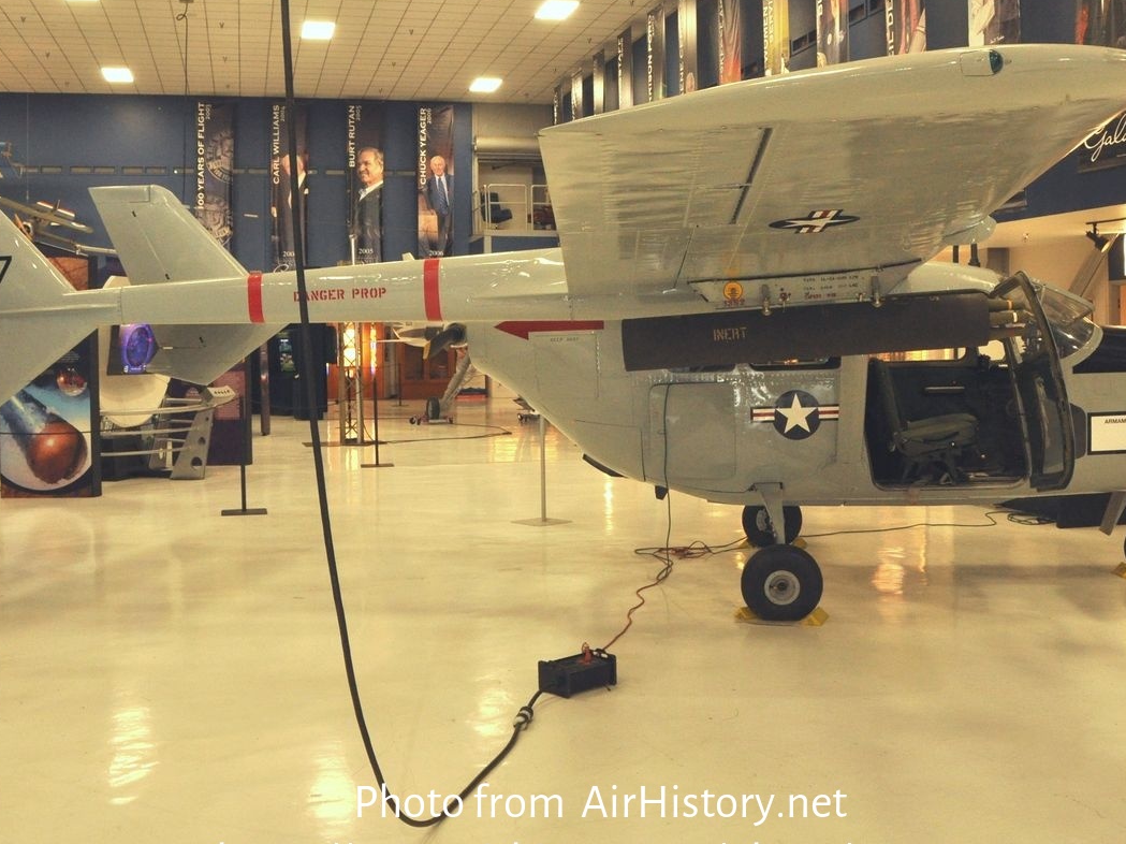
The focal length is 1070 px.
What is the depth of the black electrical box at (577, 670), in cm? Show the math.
Edges: (537, 683), (616, 663)
Actual size ≈ 35.8 cm
Size in pixels = √((616 − 537)² + (683 − 663)²) = 81 px
Depth = focal length × actual size / size in pixels = 1070 × 35.8 / 81 = 472.9 cm
